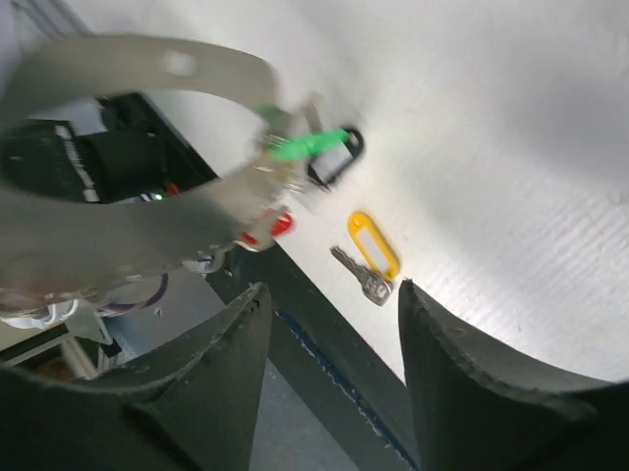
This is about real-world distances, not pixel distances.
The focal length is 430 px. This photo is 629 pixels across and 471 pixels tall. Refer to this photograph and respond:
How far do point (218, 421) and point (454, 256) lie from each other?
185mm

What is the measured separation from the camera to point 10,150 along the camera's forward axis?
0.308 meters

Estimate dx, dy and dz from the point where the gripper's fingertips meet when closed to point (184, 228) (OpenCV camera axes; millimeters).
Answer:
(-63, -22, 36)

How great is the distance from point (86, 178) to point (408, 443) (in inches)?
12.95

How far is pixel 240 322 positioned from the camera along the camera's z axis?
0.102 metres

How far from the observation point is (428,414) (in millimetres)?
95

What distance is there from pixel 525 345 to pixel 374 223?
0.111m

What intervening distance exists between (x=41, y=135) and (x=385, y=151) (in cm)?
26.4

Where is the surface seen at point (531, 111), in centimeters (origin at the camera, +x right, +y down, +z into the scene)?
(9.7, -5.6, 18.4)

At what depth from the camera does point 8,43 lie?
0.569 m

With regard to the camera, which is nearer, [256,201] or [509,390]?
[509,390]

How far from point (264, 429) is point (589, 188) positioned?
41.8 cm

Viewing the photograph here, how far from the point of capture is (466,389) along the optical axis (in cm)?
6.8

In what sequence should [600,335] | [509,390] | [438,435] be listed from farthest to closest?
[600,335] → [438,435] → [509,390]

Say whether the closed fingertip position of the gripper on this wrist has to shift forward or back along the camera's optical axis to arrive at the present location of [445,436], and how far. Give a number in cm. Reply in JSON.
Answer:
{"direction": "back", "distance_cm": 6.9}

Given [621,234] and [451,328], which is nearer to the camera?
[451,328]

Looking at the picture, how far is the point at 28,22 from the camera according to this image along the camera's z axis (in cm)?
50.6

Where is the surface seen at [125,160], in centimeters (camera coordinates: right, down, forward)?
(-16.3, -6.5, 37.5)

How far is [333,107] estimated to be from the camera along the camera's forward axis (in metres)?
0.257

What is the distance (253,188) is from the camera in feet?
0.655

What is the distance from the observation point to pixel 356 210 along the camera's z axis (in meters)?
0.273

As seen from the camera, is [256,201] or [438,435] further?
[256,201]

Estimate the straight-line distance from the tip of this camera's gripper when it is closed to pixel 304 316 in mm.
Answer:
209

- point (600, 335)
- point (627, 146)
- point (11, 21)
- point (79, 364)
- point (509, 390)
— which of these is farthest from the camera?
point (79, 364)

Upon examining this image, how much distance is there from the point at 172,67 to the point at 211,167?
196 mm

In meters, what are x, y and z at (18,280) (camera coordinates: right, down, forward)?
(-0.100, 0.015, 0.148)

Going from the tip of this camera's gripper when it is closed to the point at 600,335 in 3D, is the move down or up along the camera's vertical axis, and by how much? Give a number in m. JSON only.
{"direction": "down", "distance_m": 0.029}
